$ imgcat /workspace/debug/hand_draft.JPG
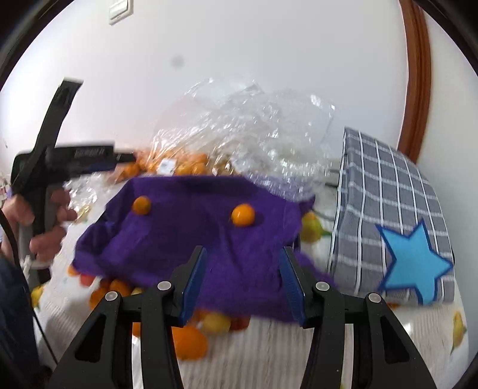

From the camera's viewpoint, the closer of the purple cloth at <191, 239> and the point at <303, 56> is the purple cloth at <191, 239>.
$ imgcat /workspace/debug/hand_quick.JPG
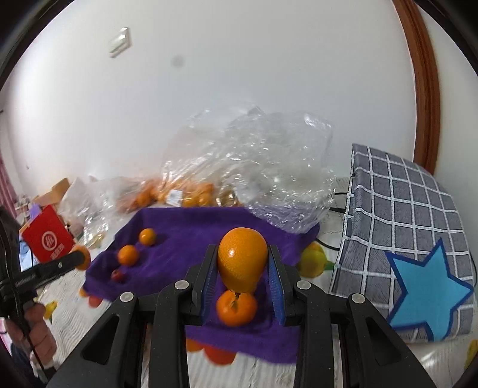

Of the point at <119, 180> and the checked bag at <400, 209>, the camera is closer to the checked bag at <400, 209>.
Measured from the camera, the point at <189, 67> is 34.5 cm away.
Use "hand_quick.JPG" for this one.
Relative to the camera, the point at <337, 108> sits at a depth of 34.2 cm.
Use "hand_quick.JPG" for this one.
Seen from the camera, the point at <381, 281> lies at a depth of 15.7 cm.
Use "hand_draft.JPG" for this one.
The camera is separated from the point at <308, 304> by 6.6 cm.
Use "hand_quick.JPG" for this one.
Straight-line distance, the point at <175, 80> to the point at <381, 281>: 56.3 cm.
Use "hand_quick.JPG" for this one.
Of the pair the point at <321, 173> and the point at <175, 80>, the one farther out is the point at <175, 80>.
